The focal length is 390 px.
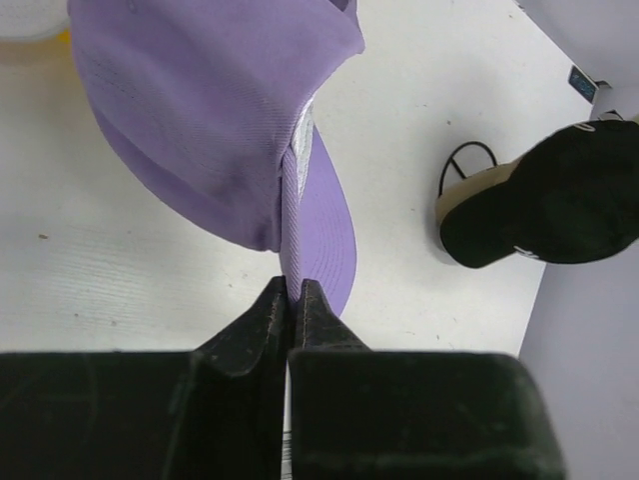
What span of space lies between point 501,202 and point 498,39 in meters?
0.299

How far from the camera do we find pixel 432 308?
643mm

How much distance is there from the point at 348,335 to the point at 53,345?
38.5cm

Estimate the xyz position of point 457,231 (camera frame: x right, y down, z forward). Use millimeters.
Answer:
(206, -17, 554)

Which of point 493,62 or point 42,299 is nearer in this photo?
point 42,299

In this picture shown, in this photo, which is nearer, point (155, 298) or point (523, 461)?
point (523, 461)

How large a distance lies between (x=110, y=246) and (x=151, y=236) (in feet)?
0.127

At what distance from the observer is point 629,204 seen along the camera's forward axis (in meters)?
0.416

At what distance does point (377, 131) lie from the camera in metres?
0.518

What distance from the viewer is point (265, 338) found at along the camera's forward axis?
0.287 feet

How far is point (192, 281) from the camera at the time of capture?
16.82 inches

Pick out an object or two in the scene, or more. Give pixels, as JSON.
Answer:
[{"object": "lavender cap", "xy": [200, 110]}]

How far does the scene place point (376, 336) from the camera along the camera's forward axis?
0.590m

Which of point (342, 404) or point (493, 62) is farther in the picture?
point (493, 62)

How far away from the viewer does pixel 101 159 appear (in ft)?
1.183

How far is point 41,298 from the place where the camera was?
35.7cm

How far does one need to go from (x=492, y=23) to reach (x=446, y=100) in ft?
0.490

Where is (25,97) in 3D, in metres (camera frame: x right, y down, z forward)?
(-0.240, -0.122, 0.324)
